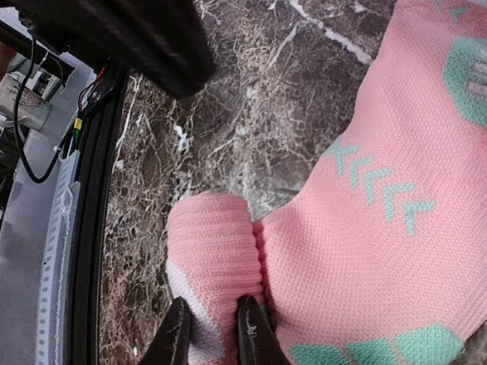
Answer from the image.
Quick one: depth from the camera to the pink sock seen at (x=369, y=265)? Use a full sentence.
From where the picture was taken, the pink sock seen at (x=369, y=265) is about 73mm away.

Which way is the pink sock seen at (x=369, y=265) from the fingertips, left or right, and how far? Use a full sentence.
The TCP must translate sideways to align with the pink sock seen at (x=369, y=265), by 46mm to the right.

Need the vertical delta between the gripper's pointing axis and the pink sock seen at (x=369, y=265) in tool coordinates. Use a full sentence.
The gripper-frame vertical offset from the gripper line to the pink sock seen at (x=369, y=265) comes out to 29mm up.

